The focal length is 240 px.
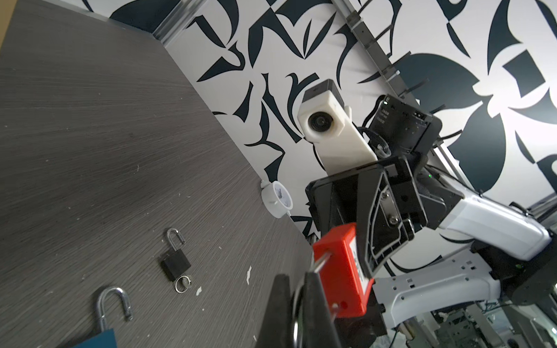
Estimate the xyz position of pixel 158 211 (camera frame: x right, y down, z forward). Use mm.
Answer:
(-173, 48, 358)

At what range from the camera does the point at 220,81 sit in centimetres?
70.8

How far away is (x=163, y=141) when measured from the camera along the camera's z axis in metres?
0.45

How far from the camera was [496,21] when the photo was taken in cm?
51.6

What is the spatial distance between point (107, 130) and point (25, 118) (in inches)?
3.38

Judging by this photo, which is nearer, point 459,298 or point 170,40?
point 459,298

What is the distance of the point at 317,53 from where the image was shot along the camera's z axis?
62.7cm

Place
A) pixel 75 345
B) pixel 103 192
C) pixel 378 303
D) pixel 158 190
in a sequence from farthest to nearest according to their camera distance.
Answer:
pixel 378 303, pixel 158 190, pixel 103 192, pixel 75 345

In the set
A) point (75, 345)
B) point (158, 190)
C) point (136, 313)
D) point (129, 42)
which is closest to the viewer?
point (75, 345)

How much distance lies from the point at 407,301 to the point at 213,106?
0.67 metres

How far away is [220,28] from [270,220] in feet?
1.74

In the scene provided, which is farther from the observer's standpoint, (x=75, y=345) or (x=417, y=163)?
(x=417, y=163)

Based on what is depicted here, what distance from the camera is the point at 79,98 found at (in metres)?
0.35

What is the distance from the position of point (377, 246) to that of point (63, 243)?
0.975 ft

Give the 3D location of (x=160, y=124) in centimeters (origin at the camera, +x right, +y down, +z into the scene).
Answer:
(-22.5, -9.2, 46.3)

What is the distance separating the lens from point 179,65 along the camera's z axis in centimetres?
72.0

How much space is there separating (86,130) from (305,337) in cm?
39.3

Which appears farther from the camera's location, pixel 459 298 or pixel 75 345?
pixel 459 298

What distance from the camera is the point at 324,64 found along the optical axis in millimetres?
632

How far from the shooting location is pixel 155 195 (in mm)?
370

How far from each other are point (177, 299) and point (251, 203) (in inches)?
11.21

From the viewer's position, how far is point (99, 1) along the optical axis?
50.6 cm

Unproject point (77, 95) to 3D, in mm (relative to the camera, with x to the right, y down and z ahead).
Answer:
(-289, -107, 352)
